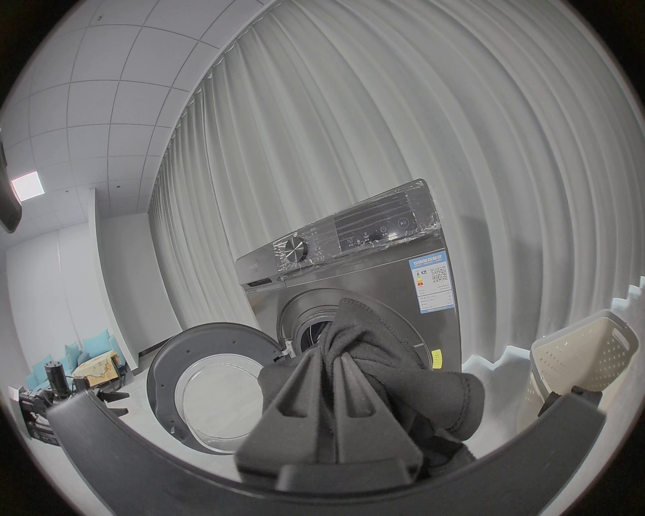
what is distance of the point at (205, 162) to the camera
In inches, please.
~47.5 in
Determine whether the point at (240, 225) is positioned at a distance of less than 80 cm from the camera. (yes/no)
No
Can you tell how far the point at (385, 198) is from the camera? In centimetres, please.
~30.1 cm
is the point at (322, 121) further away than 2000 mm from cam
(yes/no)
No
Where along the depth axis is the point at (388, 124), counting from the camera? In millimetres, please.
~570 mm
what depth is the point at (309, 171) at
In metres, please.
~0.860 m
